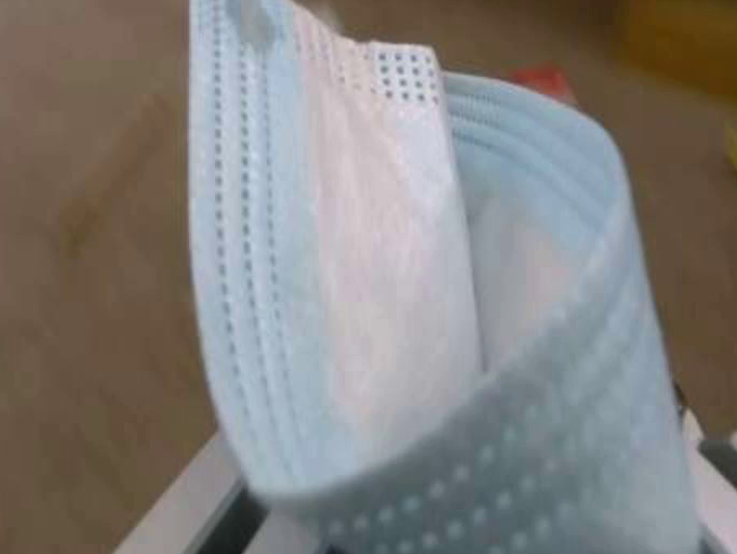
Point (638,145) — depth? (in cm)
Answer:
Approximately 81.5 cm.
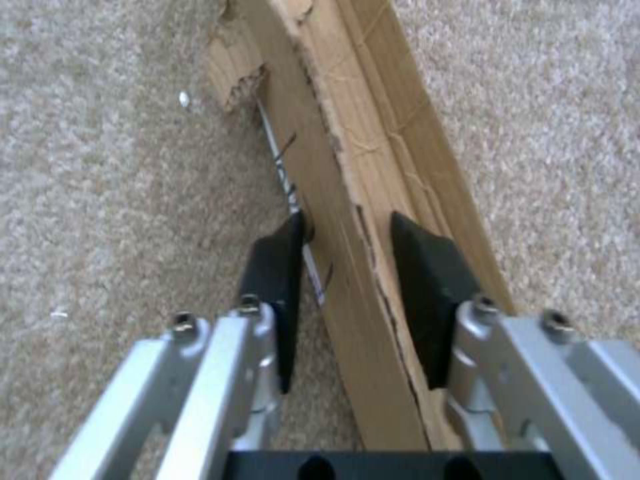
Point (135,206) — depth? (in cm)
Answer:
Approximately 13.1 cm.
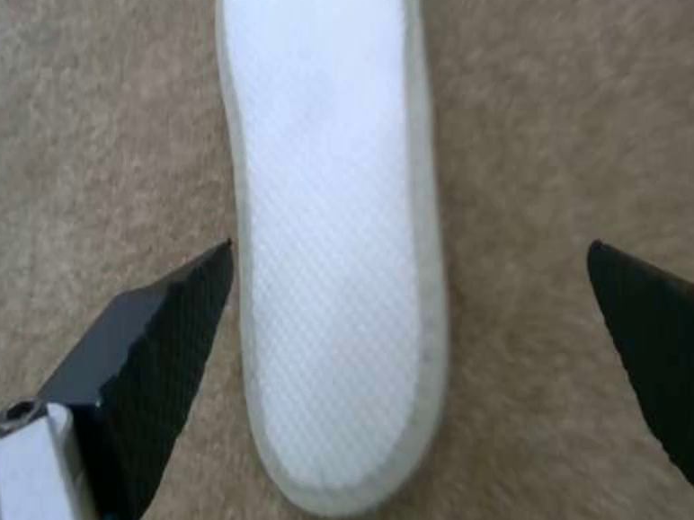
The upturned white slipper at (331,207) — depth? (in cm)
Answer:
Approximately 16.3 cm.
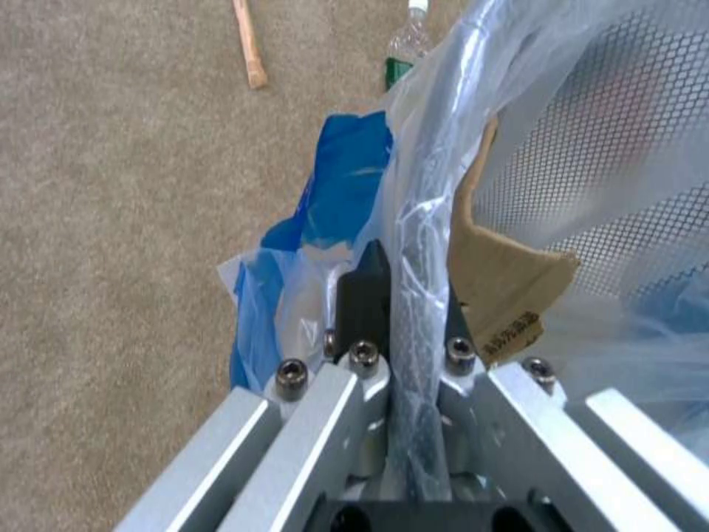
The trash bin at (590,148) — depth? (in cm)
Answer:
Approximately 21.5 cm.
